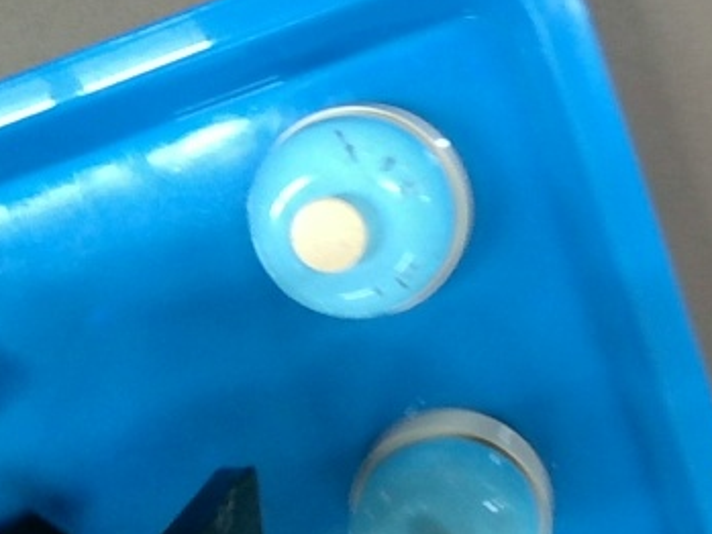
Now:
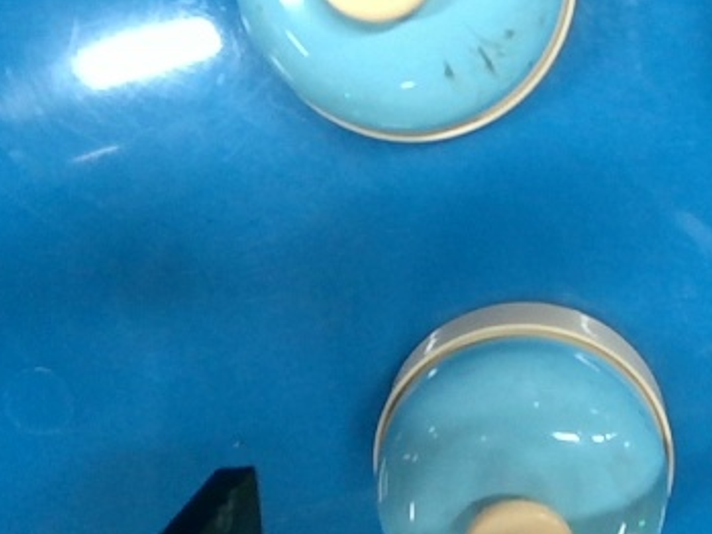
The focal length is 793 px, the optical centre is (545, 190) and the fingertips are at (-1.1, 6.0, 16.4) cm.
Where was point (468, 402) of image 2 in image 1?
[405, 480]
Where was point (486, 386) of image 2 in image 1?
[417, 469]
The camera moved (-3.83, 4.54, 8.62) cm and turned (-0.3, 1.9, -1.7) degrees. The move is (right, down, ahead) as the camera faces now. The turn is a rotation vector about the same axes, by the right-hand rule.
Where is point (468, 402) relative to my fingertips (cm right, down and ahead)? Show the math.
Match in image 1: (405, 480)
Lens distortion: small
Without the rotation = (405, 480) rotated by (0.3, -1.9, 1.7) degrees = (369, 473)
Shift in x = 369 - 468 = -99 px
Pixels from centre = 369 - 545 = -176 px
Depth = (focal length * move right - pixels from centre * move ahead) / shift = (793 * (-3.83) - (-176) * 8.62) / (-99) = (-3037.19 - (-1517.12)) / (-99) = -1520.07 / (-99) = 15.4 cm
Right of the camera = (x - centre x) * depth / focal length = (468 - 545) * 15.4 / 793 = -1.5 cm
Down from the camera = (y - centre y) * depth / focal length = (402 - 190) * 15.4 / 793 = 4.1 cm
Offset = (right, down, depth) - fingertips = (-1.5, 4.1, 15.4) - (-1.1, 6.0, 16.4) = (-0.4, -1.9, -1.0) cm
Would closing now pinch that exact spot? no
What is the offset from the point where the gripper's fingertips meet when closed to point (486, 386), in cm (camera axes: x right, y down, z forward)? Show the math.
Match in image 1: (417, 469)
Lens distortion: small
Without the rotation = (417, 469) rotated by (0.3, -1.9, 1.7) degrees = (382, 462)
Shift in x = 382 - 486 = -104 px
Pixels from centre = 382 - 545 = -163 px
Depth = (focal length * move right - pixels from centre * move ahead) / shift = (793 * (-3.83) - (-163) * 8.62) / (-104) = (-3037.19 - (-1405.06)) / (-104) = -1632.13 / (-104) = 15.7 cm
Right of the camera = (x - centre x) * depth / focal length = (486 - 545) * 15.7 / 793 = -1.2 cm
Down from the camera = (y - centre y) * depth / focal length = (386 - 190) * 15.7 / 793 = 3.9 cm
Offset = (right, down, depth) - fingertips = (-1.2, 3.9, 15.7) - (-1.1, 6.0, 16.4) = (-0.1, -2.1, -0.7) cm
Would closing now pinch that exact spot? no
